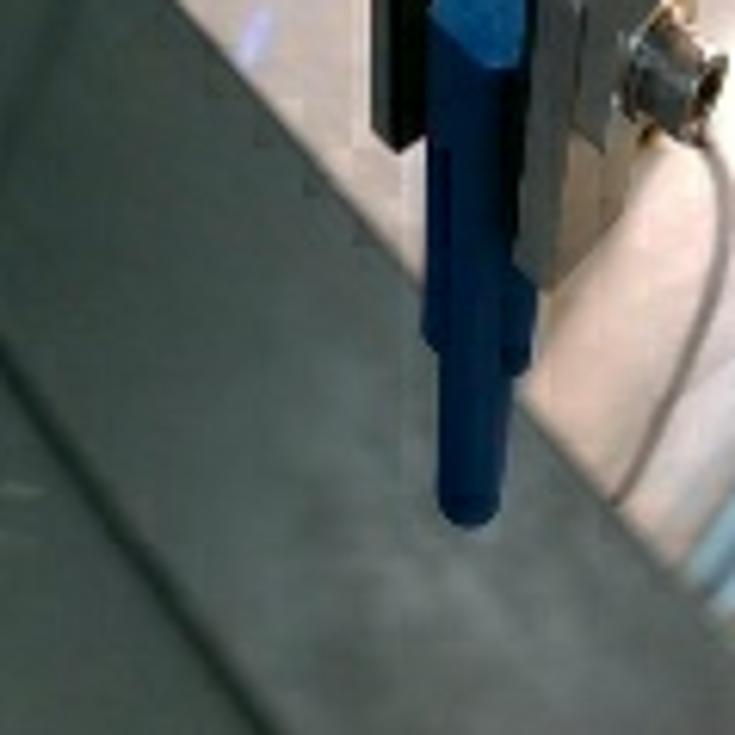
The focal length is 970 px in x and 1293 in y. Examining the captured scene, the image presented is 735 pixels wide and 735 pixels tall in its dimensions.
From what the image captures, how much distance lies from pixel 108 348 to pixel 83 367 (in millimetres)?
15

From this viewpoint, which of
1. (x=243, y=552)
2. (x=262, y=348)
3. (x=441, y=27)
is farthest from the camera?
(x=262, y=348)

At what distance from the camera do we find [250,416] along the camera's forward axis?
548 mm

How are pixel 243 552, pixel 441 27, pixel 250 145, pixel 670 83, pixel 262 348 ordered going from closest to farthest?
pixel 670 83 → pixel 441 27 → pixel 243 552 → pixel 262 348 → pixel 250 145

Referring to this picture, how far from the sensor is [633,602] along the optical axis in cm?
52.4

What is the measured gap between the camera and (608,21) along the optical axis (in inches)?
4.29

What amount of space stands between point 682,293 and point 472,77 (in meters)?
0.500

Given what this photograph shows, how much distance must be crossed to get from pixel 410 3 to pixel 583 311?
19.63 inches

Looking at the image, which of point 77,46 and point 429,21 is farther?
point 77,46

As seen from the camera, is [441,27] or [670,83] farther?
[441,27]

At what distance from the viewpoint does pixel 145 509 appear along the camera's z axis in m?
0.529

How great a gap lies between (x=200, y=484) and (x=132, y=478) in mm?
37

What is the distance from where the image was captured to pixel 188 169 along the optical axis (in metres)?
0.597

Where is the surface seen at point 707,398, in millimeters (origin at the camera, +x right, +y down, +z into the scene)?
(214, 15, 597)

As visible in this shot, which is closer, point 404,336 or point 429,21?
point 429,21

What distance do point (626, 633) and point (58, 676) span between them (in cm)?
28.9

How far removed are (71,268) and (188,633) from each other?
178 mm

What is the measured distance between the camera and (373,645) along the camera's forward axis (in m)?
0.510

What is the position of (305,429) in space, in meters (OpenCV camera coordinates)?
(-0.034, 0.026, 0.547)

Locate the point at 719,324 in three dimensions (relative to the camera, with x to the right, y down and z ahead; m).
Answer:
(0.222, -0.020, 0.594)

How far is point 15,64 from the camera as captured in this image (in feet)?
1.938

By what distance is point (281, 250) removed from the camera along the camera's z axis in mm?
582

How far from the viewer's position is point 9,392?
54.6 cm
